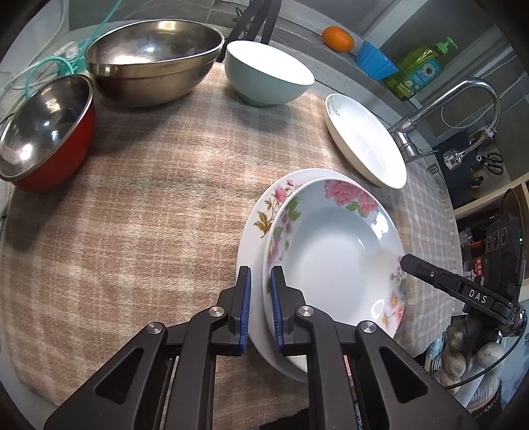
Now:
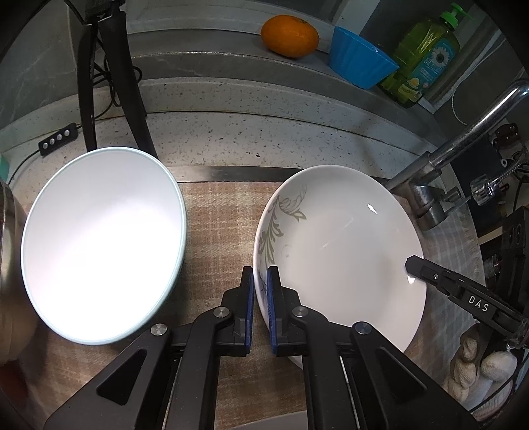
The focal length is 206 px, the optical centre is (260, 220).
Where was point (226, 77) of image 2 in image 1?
[298, 50]
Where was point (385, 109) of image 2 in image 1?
[386, 96]
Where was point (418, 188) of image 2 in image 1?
[400, 132]
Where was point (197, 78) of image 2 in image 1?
[281, 44]
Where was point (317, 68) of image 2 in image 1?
[348, 60]
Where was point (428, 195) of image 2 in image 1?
[406, 137]
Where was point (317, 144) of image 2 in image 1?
hidden
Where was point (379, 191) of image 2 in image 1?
[375, 116]
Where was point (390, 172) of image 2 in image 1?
hidden
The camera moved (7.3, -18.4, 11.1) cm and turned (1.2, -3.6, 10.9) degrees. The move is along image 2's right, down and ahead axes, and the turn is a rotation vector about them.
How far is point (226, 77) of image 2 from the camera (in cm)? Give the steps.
Match in image 1: (298, 50)
Lens distortion: too large to triangulate
Estimated depth ≈ 20.7 cm
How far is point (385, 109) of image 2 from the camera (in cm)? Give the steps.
Match in image 1: (386, 96)
Lens distortion: too large to triangulate
Estimated depth ≈ 25.9 cm
